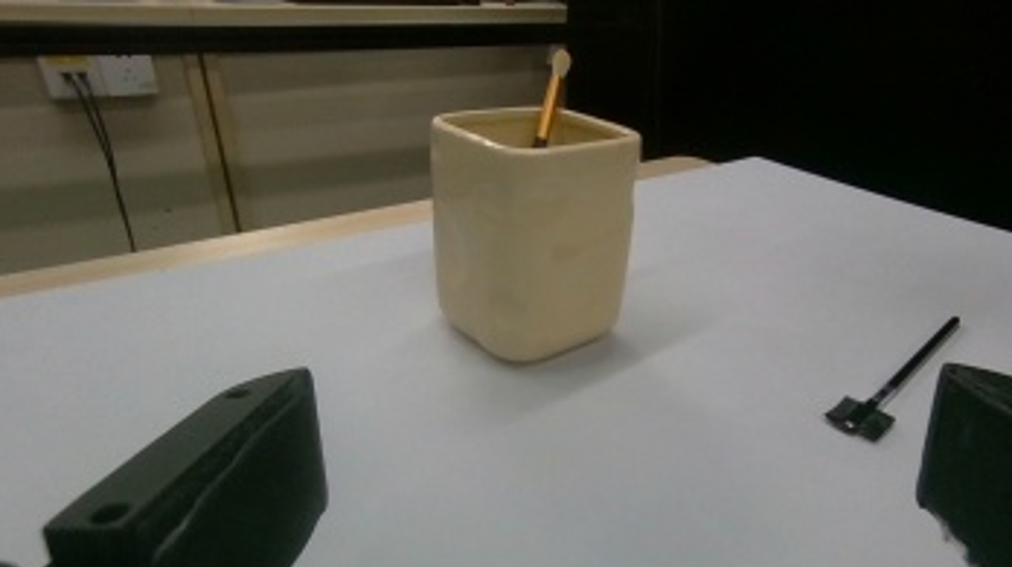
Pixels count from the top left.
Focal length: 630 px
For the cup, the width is ninety-seven millimetres.
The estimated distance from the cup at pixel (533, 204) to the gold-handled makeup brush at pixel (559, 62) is one hundred ten millimetres.
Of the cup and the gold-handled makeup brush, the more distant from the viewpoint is the gold-handled makeup brush.
